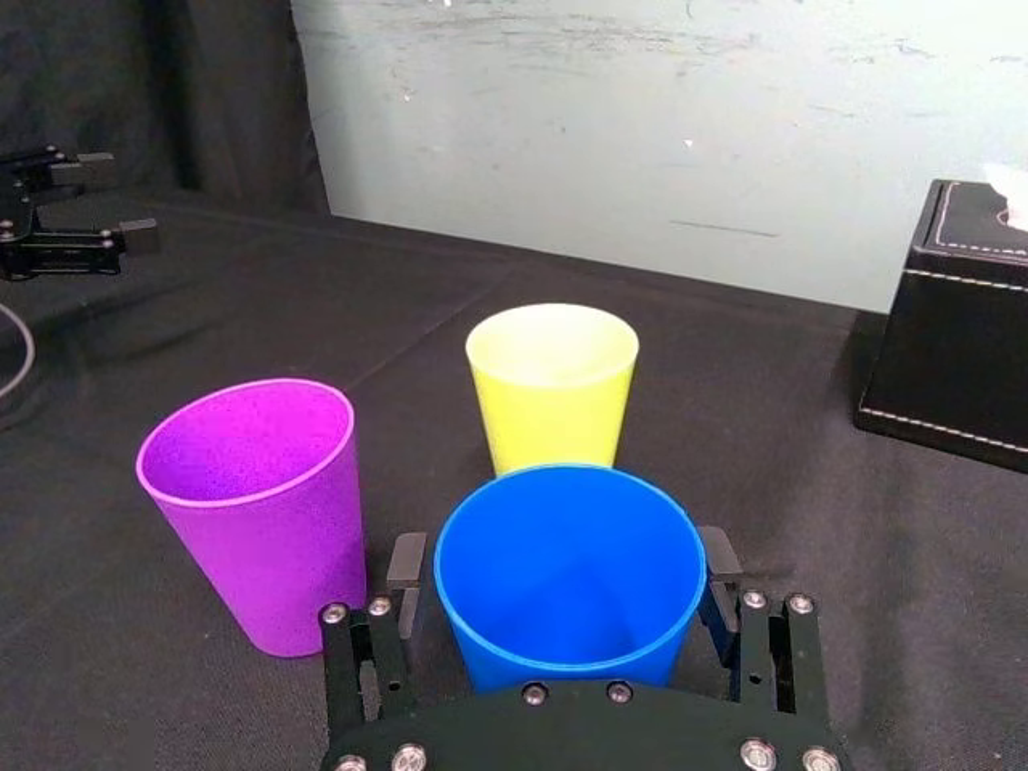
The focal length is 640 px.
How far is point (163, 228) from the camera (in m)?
0.633
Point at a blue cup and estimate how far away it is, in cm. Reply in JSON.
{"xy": [572, 566], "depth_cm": 19.3}
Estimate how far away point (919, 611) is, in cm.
22.8
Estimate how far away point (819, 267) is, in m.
0.675
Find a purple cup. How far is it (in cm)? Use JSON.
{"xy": [248, 469], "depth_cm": 22.6}
